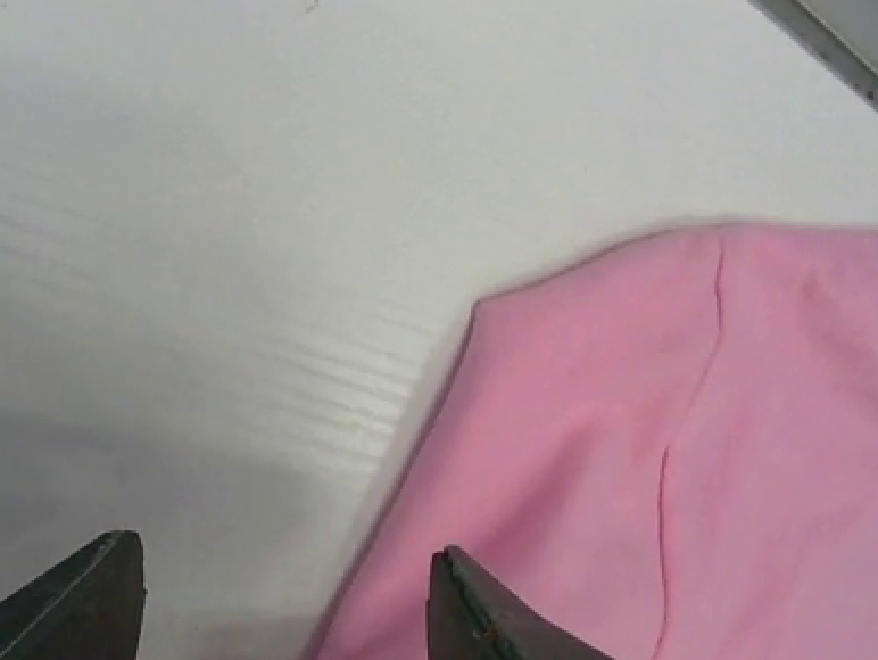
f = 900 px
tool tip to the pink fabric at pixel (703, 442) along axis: 3.1 inches
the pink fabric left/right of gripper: right
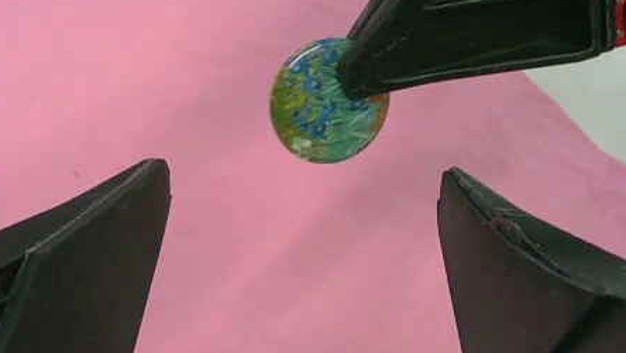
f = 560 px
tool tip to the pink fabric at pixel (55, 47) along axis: 9.3 inches
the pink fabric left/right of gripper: left
